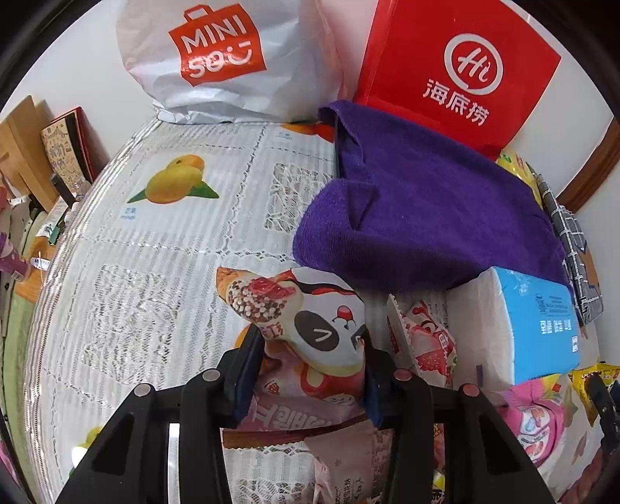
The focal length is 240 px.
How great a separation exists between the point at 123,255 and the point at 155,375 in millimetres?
93

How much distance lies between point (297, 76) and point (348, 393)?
0.264 metres

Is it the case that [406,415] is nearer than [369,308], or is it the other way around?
[406,415]

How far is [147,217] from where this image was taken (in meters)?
0.159

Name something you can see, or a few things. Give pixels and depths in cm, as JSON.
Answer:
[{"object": "white panda-face snack pouch", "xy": [318, 330], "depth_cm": 7.9}]

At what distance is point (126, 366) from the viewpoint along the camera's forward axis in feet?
0.357

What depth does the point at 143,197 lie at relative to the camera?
168 mm

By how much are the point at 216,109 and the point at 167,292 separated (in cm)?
21.5

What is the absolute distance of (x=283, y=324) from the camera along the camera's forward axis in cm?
8.0

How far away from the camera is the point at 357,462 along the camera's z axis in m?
0.087

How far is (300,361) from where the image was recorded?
7.9cm

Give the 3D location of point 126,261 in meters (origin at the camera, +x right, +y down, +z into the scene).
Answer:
(-0.133, -0.006, 0.140)

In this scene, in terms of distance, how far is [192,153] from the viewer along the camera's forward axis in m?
0.200

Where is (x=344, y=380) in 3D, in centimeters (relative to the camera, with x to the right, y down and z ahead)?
(1.3, 3.8, 7.6)

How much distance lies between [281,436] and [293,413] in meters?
0.016

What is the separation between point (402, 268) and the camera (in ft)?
0.443

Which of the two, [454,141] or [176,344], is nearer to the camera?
[176,344]

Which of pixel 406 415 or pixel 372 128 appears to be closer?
pixel 406 415
